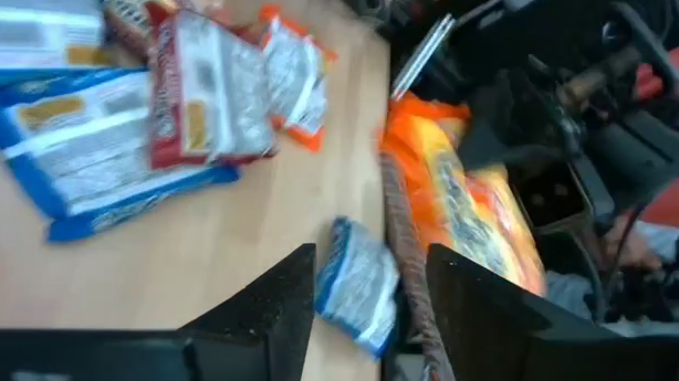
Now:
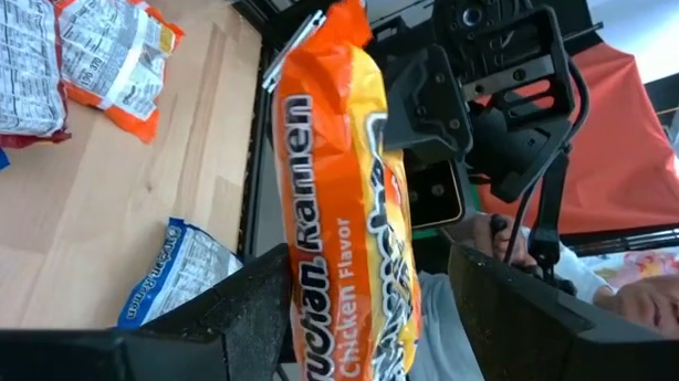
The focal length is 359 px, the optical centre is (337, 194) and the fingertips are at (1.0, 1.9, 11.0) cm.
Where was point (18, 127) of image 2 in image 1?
[248, 149]
